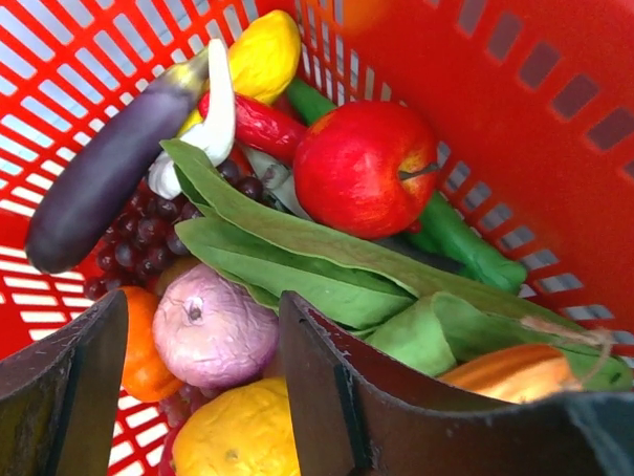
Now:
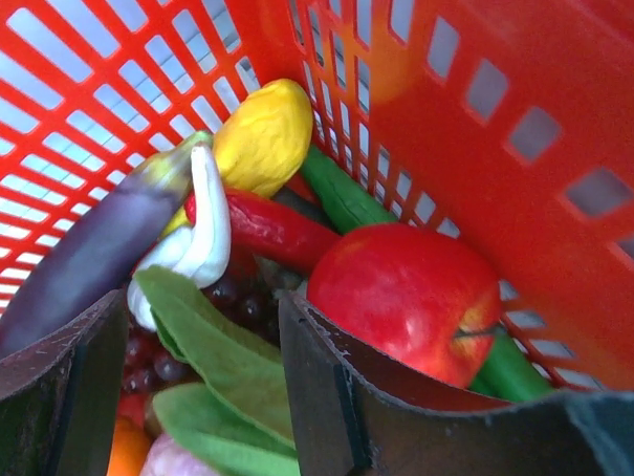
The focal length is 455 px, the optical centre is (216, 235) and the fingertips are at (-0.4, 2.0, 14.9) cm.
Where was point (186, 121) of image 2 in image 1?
[182, 54]
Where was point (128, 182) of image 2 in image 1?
[154, 85]
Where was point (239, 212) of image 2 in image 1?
[242, 109]
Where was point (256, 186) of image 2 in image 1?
[255, 95]
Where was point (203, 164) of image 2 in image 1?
[220, 60]
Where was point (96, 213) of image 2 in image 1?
[126, 110]
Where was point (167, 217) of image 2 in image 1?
[183, 115]
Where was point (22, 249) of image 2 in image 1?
[50, 153]
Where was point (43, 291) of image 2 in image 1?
[79, 176]
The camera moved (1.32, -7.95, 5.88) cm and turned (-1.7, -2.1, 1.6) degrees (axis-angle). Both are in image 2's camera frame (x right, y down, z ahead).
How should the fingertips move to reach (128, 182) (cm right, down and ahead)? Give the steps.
Match in image 1: (154, 85)
Lens distortion: small
Without the rotation = (154, 85) rotated by (1.7, 2.1, -1.6) degrees = (166, 72)
Parallax in y = 72 - 182 = -110 px
Pixels from centre = 72 - 235 = -163 px
Depth = (focal length · move down - pixels from centre · move ahead) / parallax = (455 · (-7.95) - (-163) · 5.88) / (-110) = (-3617.25 - (-958.44)) / (-110) = -2658.81 / (-110) = 24.2 cm
Right of the camera = (x - centre x) · depth / focal length = (128 - 216) · 24.2 / 455 = -4.7 cm
Down from the camera = (y - centre y) · depth / focal length = (182 - 235) · 24.2 / 455 = -2.8 cm
From the fingertips = (right, down, depth) - fingertips = (-4.7, -2.8, 24.2) - (-0.4, 2.0, 14.9) = (-4.3, -4.8, 9.3) cm
If I closed now, would that point be between the fingertips? no
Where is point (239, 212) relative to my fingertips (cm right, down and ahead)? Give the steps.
Match in image 1: (242, 109)
Lens distortion: small
Without the rotation = (242, 109) rotated by (1.7, 2.1, -1.6) degrees = (255, 93)
Parallax in y = 93 - 212 = -119 px
Pixels from centre = 93 - 235 = -142 px
Depth = (focal length · move down - pixels from centre · move ahead) / parallax = (455 · (-7.95) - (-142) · 5.88) / (-119) = (-3617.25 - (-834.96)) / (-119) = -2782.29 / (-119) = 23.4 cm
Right of the camera = (x - centre x) · depth / focal length = (239 - 216) · 23.4 / 455 = 1.2 cm
Down from the camera = (y - centre y) · depth / focal length = (212 - 235) · 23.4 / 455 = -1.2 cm
From the fingertips = (right, down, depth) - fingertips = (1.2, -1.2, 23.4) - (-0.4, 2.0, 14.9) = (1.6, -3.2, 8.5) cm
If I closed now, would that point be between the fingertips? no
